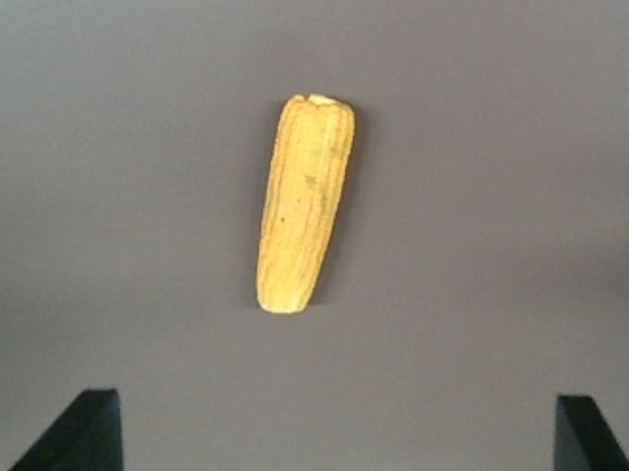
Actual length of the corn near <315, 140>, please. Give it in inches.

I'd guess 6.1 inches.

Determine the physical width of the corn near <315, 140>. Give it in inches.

Best guess: 1.9 inches.

